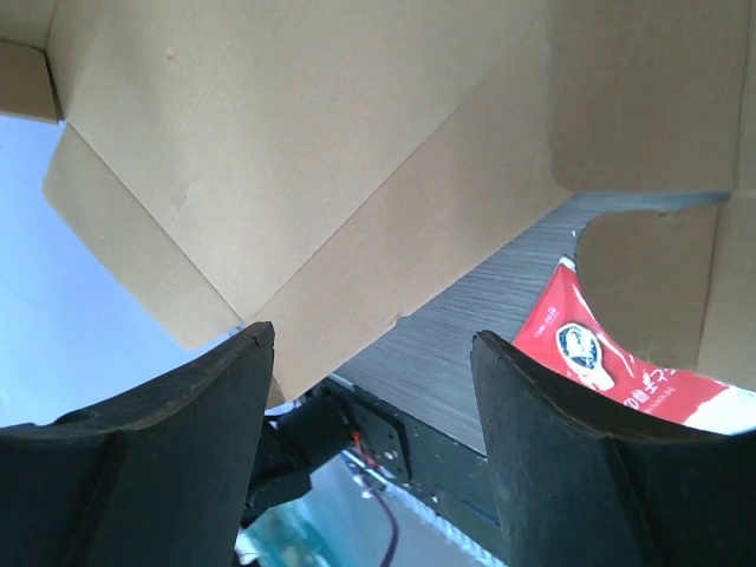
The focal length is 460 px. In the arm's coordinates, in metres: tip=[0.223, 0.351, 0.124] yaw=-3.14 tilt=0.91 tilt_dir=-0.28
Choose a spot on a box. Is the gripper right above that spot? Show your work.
Box: at (298, 164)
Going straight down, the gripper lands at: (566, 231)
Error right in the image ≈ -0.118 m
Error up in the image ≈ 0.008 m
Image right, in the arm's axes = (cos(yaw), sin(yaw)) = (cos(-3.14), sin(-3.14)) = (-1.000, -0.002)
Image up, in the arm's axes = (-sin(yaw), cos(yaw)) = (0.002, -1.000)
Move = error right × image right + error up × image up = -0.118 × (-1.000, -0.002) + 0.008 × (0.002, -1.000) = (0.118, -0.008) m
Goal = tip + move = (0.223, 0.351) + (0.118, -0.008) = (0.341, 0.343) m
Length of the move = √(0.118² + (-0.008)²) = 0.118 m
Lined up (within 0.02 m)? 0.118 ≥ 0.02, so no
